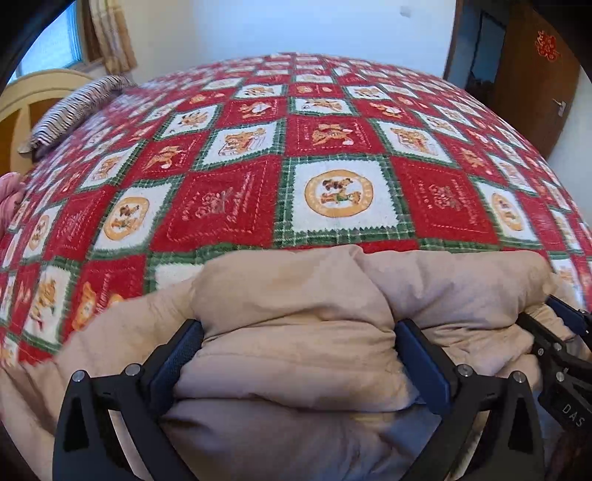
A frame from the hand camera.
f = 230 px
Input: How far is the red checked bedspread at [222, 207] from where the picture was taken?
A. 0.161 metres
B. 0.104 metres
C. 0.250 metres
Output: A
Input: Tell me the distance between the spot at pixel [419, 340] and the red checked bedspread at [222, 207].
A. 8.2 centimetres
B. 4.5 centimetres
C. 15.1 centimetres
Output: C
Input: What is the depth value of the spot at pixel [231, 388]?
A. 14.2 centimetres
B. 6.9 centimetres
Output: B
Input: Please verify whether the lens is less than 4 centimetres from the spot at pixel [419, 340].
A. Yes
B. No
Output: B
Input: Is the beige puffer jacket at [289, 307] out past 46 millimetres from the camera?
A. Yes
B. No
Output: A
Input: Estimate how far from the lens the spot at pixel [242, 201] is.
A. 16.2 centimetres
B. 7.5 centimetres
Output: A
